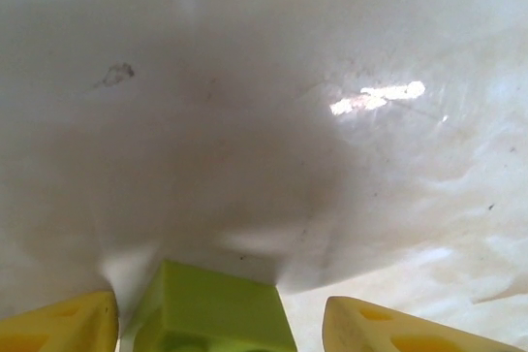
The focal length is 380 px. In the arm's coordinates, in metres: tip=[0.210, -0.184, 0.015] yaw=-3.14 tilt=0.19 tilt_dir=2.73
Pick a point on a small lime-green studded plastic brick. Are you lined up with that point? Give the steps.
Small lime-green studded plastic brick: pixel (205, 302)
Where the gripper would land: (221, 313)
Error right in the image ~ -0.005 m
Error up in the image ~ 0.011 m
Image right, in the arm's axes = (cos(yaw), sin(yaw)) = (cos(-3.14), sin(-3.14)) = (-1.000, -0.002)
Image up, in the arm's axes = (-sin(yaw), cos(yaw)) = (0.002, -1.000)
Move = error right * image right + error up * image up = -0.005 * (-1.000, -0.002) + 0.011 * (0.002, -1.000) = (0.005, -0.011) m
Goal = tip + move = (0.210, -0.184) + (0.005, -0.011) = (0.215, -0.195) m
Length of the move = sqrt(0.005**2 + (-0.011)**2) = 0.012 m
Lined up (within 0.02 m)? 0.012 < 0.02, so yes
